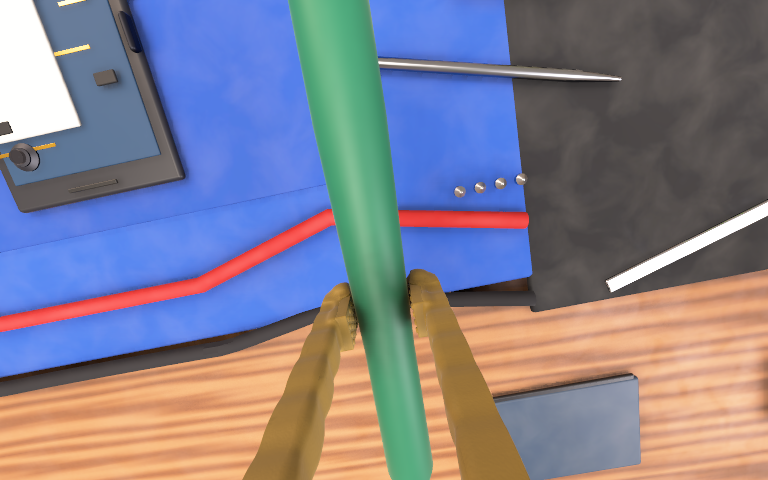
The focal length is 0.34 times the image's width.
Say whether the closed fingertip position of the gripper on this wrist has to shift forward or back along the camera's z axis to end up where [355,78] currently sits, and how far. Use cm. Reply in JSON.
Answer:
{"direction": "back", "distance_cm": 5.0}

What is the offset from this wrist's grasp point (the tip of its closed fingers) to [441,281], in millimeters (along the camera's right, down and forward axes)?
(58, 8, 118)

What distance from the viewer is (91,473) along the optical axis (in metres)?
0.35

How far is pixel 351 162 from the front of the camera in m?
0.13

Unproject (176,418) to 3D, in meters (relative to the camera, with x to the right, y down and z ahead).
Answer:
(-0.242, 0.208, 0.334)

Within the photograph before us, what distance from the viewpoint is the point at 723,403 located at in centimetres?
33.0

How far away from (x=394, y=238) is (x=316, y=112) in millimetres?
67

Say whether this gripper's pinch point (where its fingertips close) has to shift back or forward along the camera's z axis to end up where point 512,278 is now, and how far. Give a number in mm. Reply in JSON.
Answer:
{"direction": "forward", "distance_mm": 118}

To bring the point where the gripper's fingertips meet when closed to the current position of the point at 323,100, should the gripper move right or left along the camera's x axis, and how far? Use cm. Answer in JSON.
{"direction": "left", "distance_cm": 2.5}

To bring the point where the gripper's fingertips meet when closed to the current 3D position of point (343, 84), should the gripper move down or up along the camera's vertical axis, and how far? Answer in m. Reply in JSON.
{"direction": "up", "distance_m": 0.099}

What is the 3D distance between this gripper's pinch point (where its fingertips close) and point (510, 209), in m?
0.17

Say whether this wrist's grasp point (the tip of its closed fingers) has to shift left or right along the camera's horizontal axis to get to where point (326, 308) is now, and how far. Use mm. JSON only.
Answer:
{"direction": "left", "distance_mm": 30}

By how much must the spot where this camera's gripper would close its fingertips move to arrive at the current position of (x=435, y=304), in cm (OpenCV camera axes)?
(2.4, -0.5, -3.9)

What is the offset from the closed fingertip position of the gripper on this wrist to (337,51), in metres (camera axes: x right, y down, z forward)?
(-0.019, -0.111, -0.053)

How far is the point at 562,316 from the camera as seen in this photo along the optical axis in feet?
1.01

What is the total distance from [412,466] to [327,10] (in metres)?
0.23

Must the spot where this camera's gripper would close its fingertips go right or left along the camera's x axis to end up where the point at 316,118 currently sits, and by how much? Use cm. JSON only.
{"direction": "left", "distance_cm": 3.0}

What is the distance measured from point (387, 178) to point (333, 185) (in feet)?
0.08

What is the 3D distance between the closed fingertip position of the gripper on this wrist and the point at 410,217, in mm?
110

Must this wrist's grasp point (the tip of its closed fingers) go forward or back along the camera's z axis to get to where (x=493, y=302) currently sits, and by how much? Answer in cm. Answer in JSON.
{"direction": "forward", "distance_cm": 11.3}
